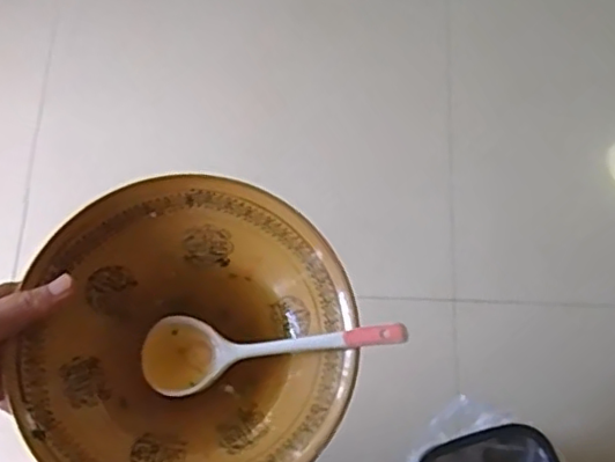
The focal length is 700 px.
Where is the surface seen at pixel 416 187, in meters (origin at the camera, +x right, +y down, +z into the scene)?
(0.218, -0.088, 1.374)

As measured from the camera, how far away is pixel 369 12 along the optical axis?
1.44 meters

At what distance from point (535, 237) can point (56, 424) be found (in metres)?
1.06

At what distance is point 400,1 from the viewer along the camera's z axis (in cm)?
144.1

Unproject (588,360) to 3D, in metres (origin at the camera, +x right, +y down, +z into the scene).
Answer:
(0.527, 0.243, 1.266)

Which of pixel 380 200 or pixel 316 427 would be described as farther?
pixel 380 200

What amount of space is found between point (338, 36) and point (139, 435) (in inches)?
44.90

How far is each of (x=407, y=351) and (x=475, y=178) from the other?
37.6 centimetres

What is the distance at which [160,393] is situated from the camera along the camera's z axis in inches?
17.69

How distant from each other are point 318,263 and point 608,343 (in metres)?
1.00

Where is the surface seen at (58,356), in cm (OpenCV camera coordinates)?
(-15.1, 7.6, 43.7)

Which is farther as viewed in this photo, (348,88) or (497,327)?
(348,88)

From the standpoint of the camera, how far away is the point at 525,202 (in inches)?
52.50

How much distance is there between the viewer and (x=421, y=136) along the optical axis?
1.40m

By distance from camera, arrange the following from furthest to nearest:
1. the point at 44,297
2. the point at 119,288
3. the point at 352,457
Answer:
the point at 352,457, the point at 119,288, the point at 44,297

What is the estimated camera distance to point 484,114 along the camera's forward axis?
54.26 inches

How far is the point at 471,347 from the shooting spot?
1260 mm

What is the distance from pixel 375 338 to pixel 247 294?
101 millimetres

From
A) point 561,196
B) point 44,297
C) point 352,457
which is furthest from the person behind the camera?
point 561,196

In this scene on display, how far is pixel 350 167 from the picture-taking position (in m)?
1.40

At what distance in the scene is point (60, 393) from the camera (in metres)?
0.43

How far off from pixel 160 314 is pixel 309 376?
0.355 ft

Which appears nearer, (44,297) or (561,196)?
(44,297)
